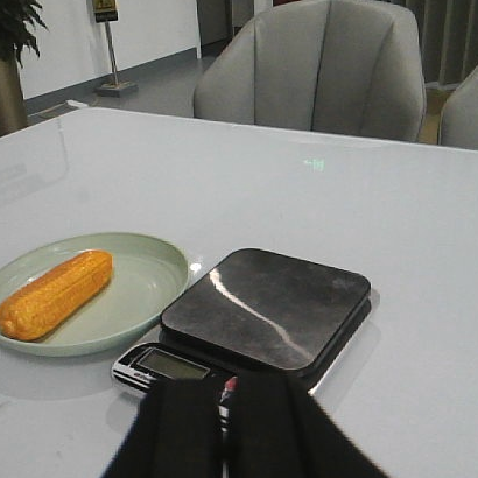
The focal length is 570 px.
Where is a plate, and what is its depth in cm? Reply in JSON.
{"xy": [149, 268], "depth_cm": 58.8}
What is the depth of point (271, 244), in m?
0.64
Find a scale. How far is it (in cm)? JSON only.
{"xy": [266, 310], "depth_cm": 45.7}
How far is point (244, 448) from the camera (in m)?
0.09
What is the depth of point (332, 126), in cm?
121.3
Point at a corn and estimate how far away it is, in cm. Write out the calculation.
Location: (43, 303)
Edges: (1, 332), (111, 259)
Size in pixels = √((111 − 1)² + (332 − 259)²) = 132 px
Physical size ≈ 12.5 cm
Distance from the camera = focal length × physical size ÷ size in pixels = 570 × 12.5 ÷ 132 = 54.0 cm
